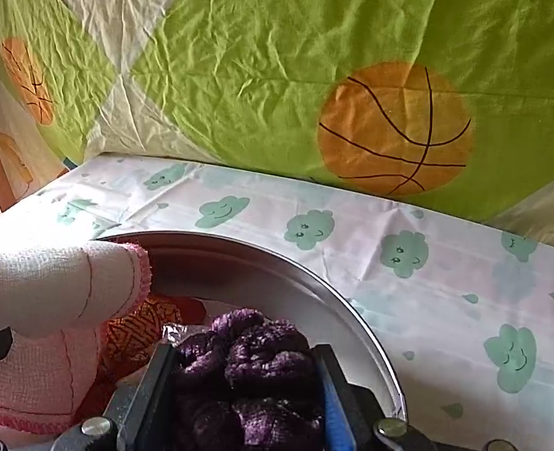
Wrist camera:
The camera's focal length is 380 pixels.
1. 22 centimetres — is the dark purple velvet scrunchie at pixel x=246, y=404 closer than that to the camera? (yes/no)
Yes
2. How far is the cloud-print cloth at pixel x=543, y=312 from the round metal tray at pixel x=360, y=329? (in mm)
About 198 millimetres
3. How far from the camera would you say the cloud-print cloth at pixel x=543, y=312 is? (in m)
About 0.247 metres
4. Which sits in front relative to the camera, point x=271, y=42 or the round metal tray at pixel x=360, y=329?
The round metal tray at pixel x=360, y=329
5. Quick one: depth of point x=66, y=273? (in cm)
About 12.8 centimetres
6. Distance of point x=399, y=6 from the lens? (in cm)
About 25.4 centimetres
